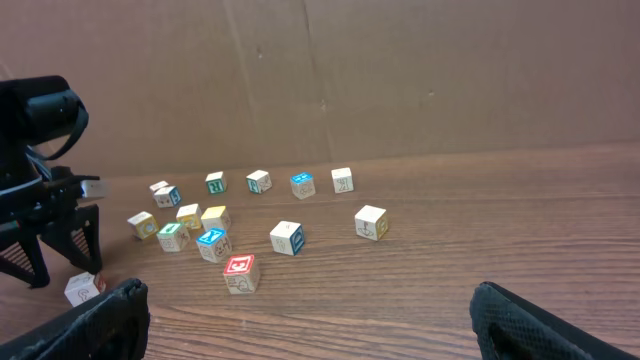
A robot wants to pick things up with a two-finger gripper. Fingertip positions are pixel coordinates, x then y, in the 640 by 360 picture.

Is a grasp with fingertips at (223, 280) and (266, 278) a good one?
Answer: Yes

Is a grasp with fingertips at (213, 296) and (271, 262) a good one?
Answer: Yes

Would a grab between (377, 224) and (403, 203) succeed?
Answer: No

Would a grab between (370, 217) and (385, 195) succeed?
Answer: No

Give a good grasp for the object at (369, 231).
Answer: [[345, 238], [399, 221]]

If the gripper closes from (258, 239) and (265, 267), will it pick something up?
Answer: No

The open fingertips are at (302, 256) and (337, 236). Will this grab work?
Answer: No

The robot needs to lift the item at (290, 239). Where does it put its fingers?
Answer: [[269, 251], [306, 234]]

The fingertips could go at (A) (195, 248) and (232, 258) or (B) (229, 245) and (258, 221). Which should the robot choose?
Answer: A

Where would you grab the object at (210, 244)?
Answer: [[194, 260], [238, 241]]

